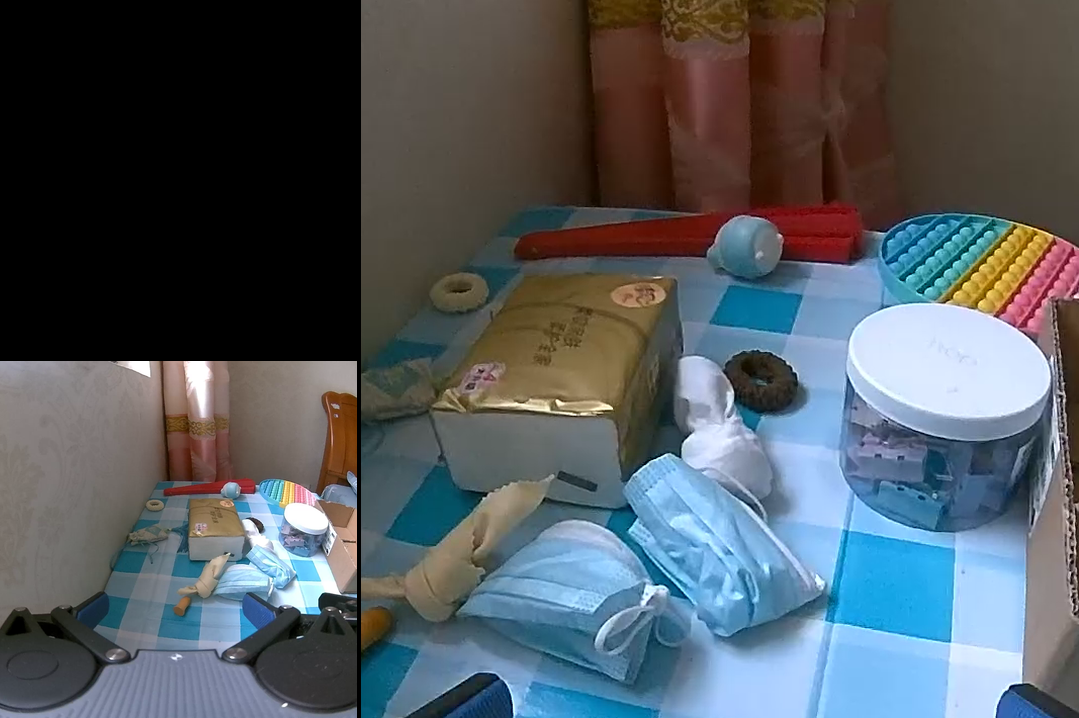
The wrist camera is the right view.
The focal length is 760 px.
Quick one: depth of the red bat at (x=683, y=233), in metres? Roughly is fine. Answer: 0.58 m, roughly.
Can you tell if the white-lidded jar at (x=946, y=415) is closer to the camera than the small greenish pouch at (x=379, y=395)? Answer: Yes
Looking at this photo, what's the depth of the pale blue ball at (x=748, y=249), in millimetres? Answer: It's about 523 mm away.
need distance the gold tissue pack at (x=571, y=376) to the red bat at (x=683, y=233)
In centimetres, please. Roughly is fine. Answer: Straight line: 26 cm.
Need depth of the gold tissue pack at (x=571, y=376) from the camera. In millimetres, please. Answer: 344 mm or so.
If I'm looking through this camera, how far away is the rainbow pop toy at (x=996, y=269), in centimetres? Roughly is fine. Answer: 55 cm, roughly.
